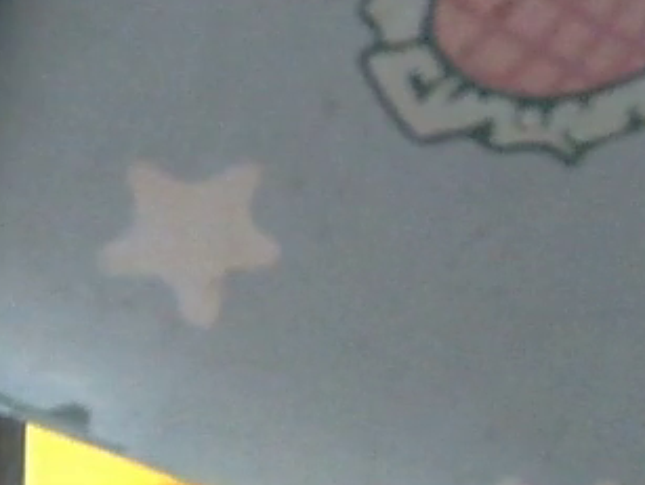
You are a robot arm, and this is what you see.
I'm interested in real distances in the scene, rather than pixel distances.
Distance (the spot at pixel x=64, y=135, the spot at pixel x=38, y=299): 1 cm
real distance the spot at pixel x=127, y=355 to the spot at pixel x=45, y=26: 2 cm
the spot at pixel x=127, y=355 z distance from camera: 6 cm
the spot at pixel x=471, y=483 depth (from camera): 6 cm
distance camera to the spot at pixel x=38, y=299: 6 cm
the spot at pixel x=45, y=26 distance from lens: 5 cm
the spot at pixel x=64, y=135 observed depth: 5 cm
